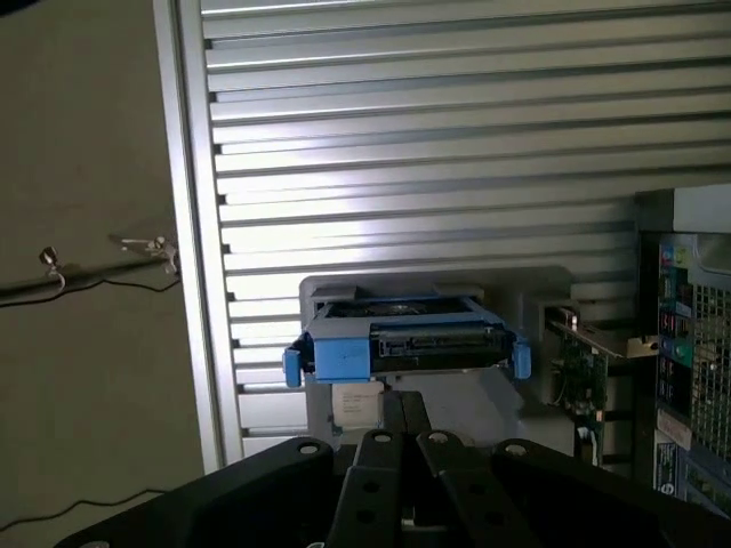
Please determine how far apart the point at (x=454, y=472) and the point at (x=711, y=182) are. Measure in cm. 38.0
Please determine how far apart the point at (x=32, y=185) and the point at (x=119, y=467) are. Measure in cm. 86.7
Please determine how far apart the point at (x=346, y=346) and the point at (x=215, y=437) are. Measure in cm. 24.3
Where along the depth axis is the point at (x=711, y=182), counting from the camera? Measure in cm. 34.9
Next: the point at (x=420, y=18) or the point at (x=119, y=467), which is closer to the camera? point at (x=420, y=18)
